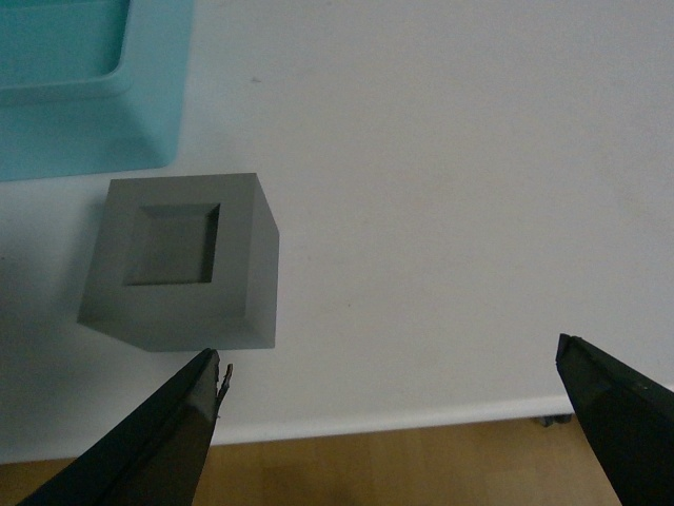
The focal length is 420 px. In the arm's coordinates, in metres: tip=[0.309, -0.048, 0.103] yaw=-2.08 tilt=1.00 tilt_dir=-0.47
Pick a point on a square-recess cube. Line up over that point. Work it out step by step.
Square-recess cube: pixel (184, 263)
Spot straight below the gripper: (363, 429)
Error right in the image: about -0.103 m
Error up in the image: about 0.082 m
Image right, in the arm's axes = (cos(yaw), sin(yaw)) = (cos(-2.08), sin(-2.08)) = (-0.487, -0.873)
Image up, in the arm's axes = (-sin(yaw), cos(yaw)) = (0.873, -0.487)
Move = error right * image right + error up * image up = -0.103 * (-0.487, -0.873) + 0.082 * (0.873, -0.487) = (0.122, 0.050) m
Goal = tip + move = (0.309, -0.048) + (0.122, 0.050) = (0.431, 0.002) m
Length of the move = sqrt(0.122^2 + 0.050^2) = 0.132 m
Lined up already (within 0.02 m)? 0.132 >= 0.02, so no
